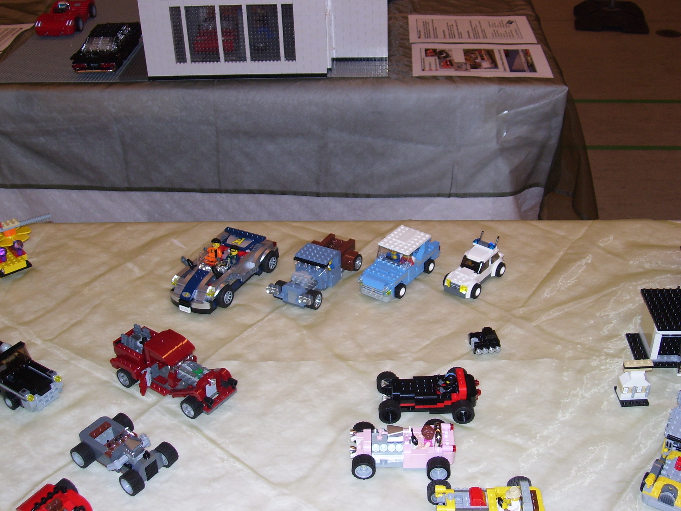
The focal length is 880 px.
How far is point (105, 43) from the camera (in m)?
1.964
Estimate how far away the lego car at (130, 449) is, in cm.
93.3
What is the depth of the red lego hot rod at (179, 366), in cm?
101.4
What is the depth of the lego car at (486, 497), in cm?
85.8
